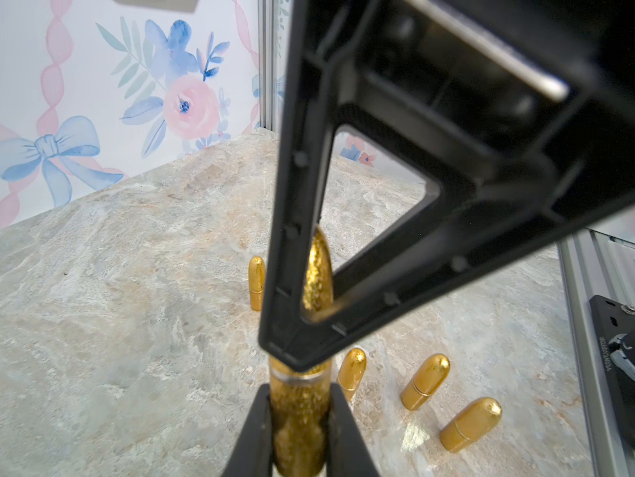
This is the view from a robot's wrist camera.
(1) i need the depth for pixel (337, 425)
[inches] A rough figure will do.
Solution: About 3 in.
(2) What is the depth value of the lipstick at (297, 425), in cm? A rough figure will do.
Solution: Maybe 7 cm.
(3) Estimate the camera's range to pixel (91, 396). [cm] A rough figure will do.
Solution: Somewhere near 23 cm.
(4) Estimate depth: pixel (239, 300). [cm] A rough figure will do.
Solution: The depth is 32 cm.
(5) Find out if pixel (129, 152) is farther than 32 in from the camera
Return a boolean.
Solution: false
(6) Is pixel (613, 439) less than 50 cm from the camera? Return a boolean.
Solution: true
